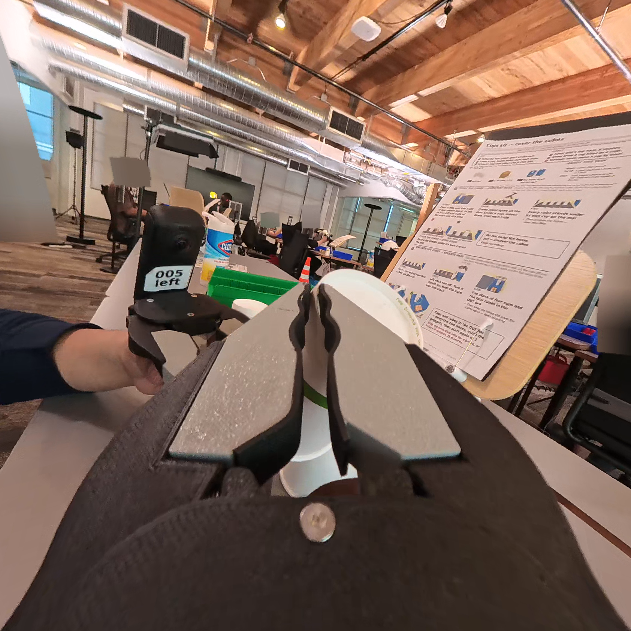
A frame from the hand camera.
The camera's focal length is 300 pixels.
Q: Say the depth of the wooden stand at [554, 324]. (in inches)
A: Maybe 14.9 inches.
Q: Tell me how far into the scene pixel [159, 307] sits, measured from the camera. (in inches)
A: Depth: 10.3 inches.
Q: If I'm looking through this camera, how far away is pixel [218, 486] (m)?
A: Pixel [218, 486] sits about 0.059 meters away.
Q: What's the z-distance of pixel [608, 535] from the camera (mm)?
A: 351 millimeters.
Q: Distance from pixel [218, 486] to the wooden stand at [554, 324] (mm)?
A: Around 451 millimeters, point to point.
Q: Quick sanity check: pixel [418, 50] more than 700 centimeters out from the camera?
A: Nope.
